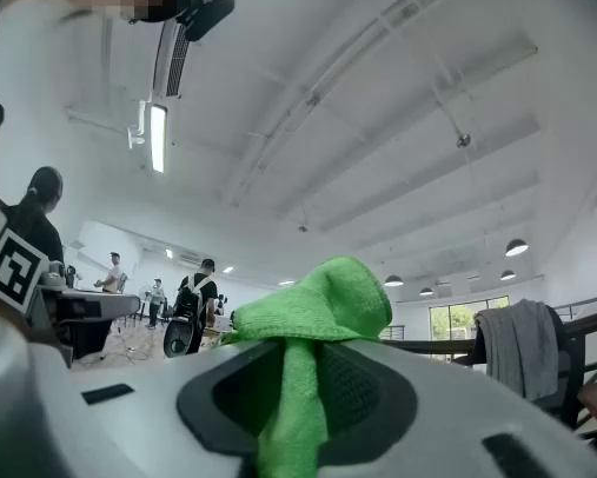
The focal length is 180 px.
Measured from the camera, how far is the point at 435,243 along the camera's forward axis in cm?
423.3

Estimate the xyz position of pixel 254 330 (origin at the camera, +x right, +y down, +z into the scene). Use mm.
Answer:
(-26, 53, 94)

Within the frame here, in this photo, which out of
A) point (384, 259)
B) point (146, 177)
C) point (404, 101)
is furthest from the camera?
point (384, 259)

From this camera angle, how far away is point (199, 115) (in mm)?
2036

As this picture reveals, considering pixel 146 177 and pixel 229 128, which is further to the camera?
pixel 146 177

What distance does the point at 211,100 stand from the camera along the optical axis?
1.854m

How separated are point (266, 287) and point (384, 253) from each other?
415.1 centimetres

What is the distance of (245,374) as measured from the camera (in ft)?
0.208

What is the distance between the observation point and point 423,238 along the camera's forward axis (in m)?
4.165

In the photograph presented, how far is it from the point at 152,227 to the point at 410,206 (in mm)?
5480

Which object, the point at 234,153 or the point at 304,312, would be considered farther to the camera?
the point at 234,153

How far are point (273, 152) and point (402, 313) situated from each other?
7315 mm

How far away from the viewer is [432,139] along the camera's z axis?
2.115 metres

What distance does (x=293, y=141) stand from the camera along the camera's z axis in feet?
8.315

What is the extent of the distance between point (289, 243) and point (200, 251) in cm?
219.3

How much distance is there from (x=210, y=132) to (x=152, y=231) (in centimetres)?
226.4

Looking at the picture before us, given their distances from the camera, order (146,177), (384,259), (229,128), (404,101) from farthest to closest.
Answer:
1. (384,259)
2. (146,177)
3. (229,128)
4. (404,101)

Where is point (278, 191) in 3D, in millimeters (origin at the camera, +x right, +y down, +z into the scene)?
(-419, -1004, 3623)

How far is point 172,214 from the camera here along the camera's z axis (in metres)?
3.271

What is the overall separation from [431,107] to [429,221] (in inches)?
110.53

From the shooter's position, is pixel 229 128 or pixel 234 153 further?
pixel 234 153

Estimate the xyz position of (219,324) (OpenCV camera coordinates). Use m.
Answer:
(-1.258, 1.351, 2.488)

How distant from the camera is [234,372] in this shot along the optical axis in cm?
5.9
